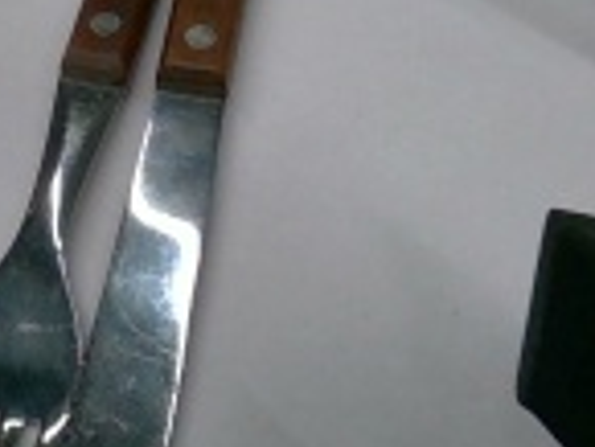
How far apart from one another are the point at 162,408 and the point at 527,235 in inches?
2.73

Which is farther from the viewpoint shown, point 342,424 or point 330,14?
point 330,14

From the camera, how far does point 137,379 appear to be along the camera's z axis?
0.132 m

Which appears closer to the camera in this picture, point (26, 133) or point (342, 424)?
point (342, 424)

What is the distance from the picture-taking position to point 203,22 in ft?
0.551

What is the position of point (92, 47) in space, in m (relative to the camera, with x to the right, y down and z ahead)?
(-0.038, -0.033, 0.160)

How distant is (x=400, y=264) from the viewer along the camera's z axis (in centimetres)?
15.4

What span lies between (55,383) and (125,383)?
1.0cm

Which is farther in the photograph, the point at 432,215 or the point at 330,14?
the point at 330,14

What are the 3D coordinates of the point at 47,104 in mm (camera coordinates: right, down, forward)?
(-47, -22, 162)

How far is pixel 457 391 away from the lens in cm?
14.2

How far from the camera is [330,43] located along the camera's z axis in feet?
0.599

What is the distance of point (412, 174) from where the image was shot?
0.543 ft

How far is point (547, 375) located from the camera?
101mm

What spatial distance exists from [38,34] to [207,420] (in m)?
0.086

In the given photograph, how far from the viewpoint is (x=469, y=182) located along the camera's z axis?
0.166m
